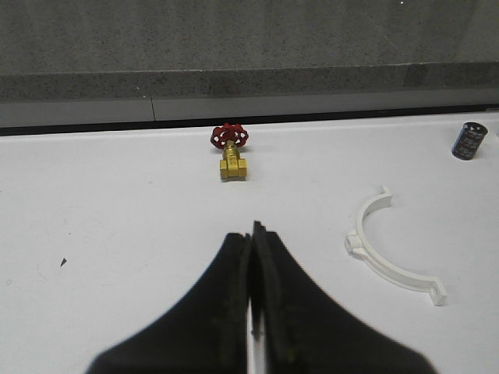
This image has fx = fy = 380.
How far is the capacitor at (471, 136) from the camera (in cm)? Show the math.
Real size ≈ 5.2 cm
Edge pixels: (460, 158), (478, 123)
Apparent size = sqrt((478 - 460)^2 + (158 - 123)^2) = 39 px
Distance from the camera = focal length * real size / apparent size = 380 * 5.2 / 39 = 50.7 cm
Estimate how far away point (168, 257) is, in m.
0.406
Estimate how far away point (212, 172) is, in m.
0.507
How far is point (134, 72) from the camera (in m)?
0.506
